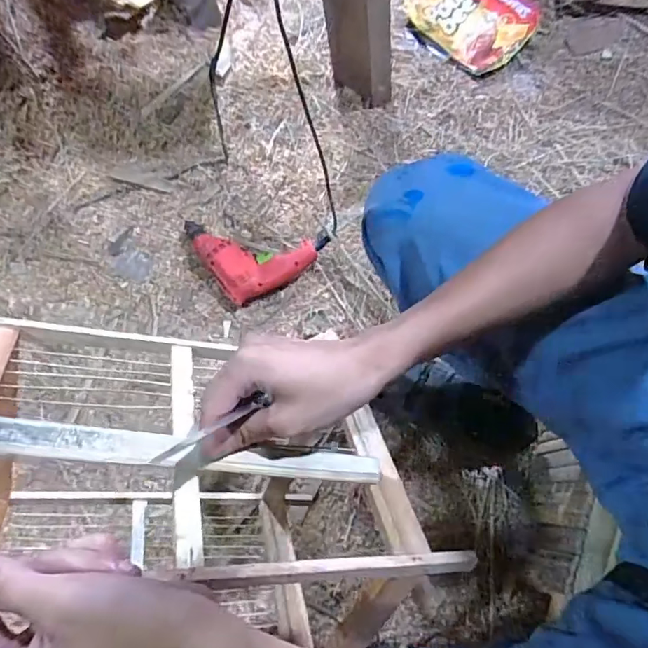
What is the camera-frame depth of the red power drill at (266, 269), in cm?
95.9
